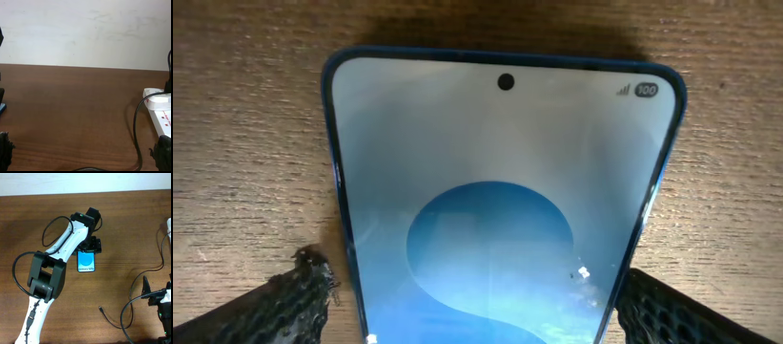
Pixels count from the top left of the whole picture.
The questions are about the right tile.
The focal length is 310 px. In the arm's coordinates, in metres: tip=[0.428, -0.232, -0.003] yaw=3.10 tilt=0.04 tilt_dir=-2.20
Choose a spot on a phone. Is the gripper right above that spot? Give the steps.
Phone: pixel (497, 163)
Spot straight below the gripper: (475, 282)
Offset right in the picture ≈ 0.004 m
Offset up in the picture ≈ 0.042 m
Picture right, in the arm's axes = (cos(yaw), sin(yaw)) = (cos(3.10), sin(3.10)) = (-0.999, 0.042)
Picture up, in the arm's axes = (-sin(yaw), cos(yaw)) = (-0.042, -0.999)
Move = offset right · picture right + offset up · picture up = 0.004 · (-0.999, 0.042) + 0.042 · (-0.042, -0.999) = (-0.006, -0.042) m
Target = tip + move = (0.428, -0.232) + (-0.006, -0.042) = (0.422, -0.274) m
Distance to move = √((-0.006)² + (-0.042)²) = 0.042 m
Lined up (within 0.02 m)? 0.042 ≥ 0.02, so no
